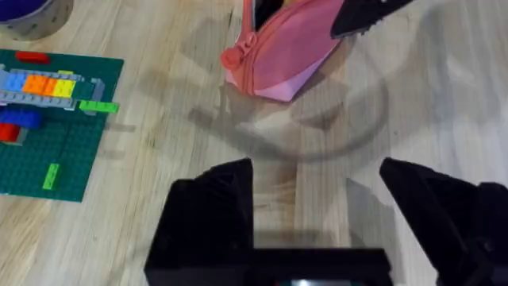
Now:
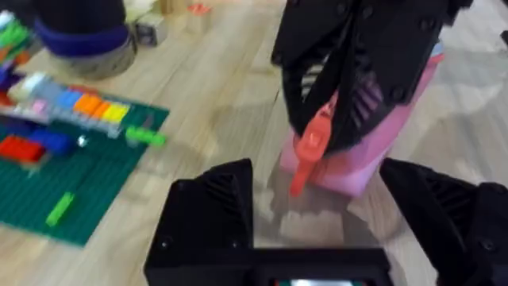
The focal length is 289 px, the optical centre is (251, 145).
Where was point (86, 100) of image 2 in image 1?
[33, 80]
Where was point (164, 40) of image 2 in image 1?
out of view
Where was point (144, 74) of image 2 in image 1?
[88, 18]
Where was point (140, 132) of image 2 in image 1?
[92, 104]
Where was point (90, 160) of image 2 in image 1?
[62, 127]
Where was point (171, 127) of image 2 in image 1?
[128, 79]
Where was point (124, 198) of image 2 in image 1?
[102, 155]
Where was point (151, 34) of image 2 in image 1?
out of view
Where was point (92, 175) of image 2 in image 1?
[69, 140]
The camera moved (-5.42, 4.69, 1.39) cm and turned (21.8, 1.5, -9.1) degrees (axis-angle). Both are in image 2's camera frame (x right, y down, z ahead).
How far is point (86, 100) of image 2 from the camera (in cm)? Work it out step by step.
In image 1: (33, 80)
Lens distortion: small
With the camera's turn undone = (33, 80) rotated by (-21.8, -1.5, 9.1) degrees = (33, 157)
Parallax in y = 157 - 100 = 57 px
Pixels from centre = 157 - 145 = 12 px
Depth = (focal length * move down - pixels from centre * move ahead) / parallax = (289 * 4.69 - 12 * 1.39) / 57 = (1355.41 - 16.68) / 57 = 1338.73 / 57 = 23.5 cm
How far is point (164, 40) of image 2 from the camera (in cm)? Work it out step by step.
In image 1: out of view, so can't triangulate
Depth: about 42.3 cm
